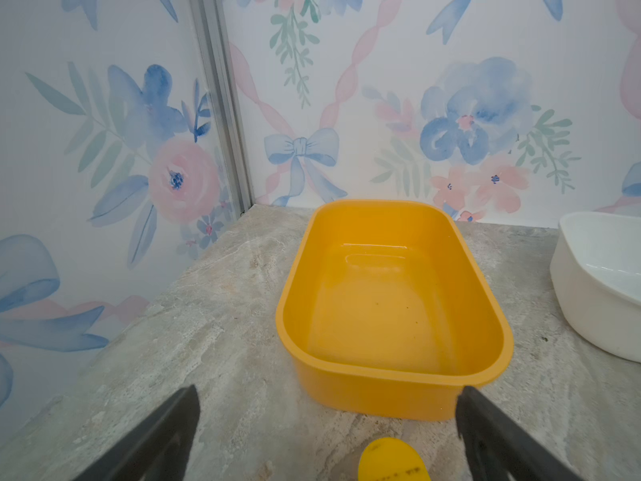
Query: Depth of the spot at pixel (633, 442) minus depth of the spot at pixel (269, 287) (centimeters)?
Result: Something like -15.3 centimetres.
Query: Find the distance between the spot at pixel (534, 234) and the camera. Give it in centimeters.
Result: The spot at pixel (534, 234) sits about 39.4 centimetres away.
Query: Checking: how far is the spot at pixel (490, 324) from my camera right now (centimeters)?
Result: Roughly 19.3 centimetres from the viewpoint.
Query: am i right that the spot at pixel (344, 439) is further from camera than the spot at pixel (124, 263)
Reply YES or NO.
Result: NO
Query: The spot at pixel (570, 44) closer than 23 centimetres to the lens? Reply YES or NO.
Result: NO
